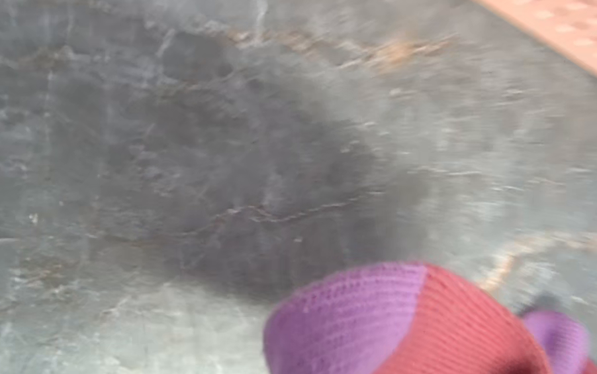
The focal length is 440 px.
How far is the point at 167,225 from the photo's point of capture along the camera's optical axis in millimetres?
155

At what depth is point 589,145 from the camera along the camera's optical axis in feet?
0.81

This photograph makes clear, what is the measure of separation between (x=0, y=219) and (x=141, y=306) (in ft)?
0.17

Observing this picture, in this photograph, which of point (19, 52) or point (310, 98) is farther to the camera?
point (310, 98)

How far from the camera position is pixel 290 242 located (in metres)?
0.17

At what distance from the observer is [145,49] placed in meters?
0.15

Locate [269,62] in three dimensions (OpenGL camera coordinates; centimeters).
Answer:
(-1.1, 4.4, -16.9)

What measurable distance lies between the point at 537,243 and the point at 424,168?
8.2 cm

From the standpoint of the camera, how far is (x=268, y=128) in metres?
0.17

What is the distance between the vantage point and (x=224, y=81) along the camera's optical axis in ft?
0.53

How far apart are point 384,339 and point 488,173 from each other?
0.14m

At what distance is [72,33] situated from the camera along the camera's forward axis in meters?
0.14

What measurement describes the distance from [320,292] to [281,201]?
0.08 metres

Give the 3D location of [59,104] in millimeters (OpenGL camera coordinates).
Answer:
(-76, 25, -140)

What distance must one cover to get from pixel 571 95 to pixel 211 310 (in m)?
0.21

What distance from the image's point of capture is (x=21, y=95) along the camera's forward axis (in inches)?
5.35

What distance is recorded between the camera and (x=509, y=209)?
0.22 meters

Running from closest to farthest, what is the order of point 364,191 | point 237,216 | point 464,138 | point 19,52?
point 19,52 < point 237,216 < point 364,191 < point 464,138

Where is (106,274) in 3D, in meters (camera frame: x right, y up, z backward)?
(-0.064, -0.027, -0.148)

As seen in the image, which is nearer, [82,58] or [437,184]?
[82,58]

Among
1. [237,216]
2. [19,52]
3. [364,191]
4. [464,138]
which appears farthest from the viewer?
[464,138]

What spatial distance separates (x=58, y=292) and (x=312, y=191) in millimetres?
94

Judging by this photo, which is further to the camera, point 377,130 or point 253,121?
point 377,130
